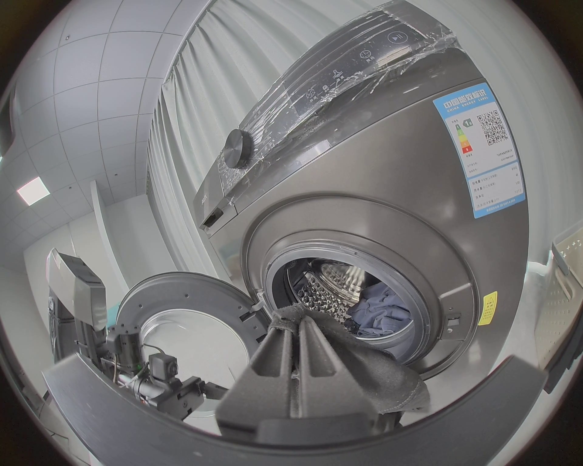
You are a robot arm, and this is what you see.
Query: Which one is more distant from the lens: point (183, 131) or point (345, 310)?
A) point (183, 131)
B) point (345, 310)
Result: A
Query: Which one's further back, point (422, 283) or point (328, 276)?
A) point (422, 283)
B) point (328, 276)
Result: B
Query: what is distance of point (310, 212) to the camera
A) 21 centimeters
B) 36 centimeters
C) 65 centimeters
D) 115 centimeters
Result: A
